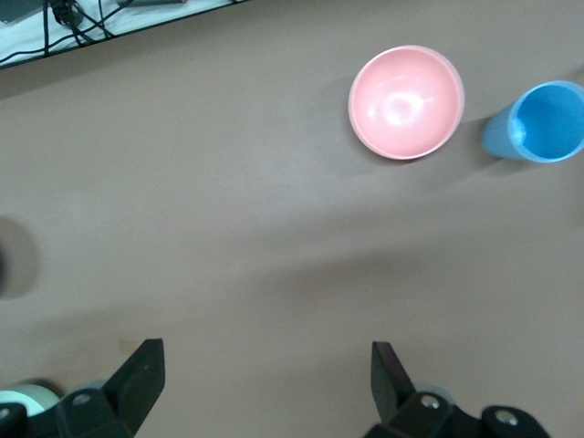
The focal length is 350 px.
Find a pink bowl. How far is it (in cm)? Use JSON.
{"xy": [406, 101], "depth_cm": 47.0}
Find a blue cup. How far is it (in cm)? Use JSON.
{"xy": [538, 122], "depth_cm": 43.1}
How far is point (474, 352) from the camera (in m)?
0.508
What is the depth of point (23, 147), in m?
0.538
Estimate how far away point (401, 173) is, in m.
0.493
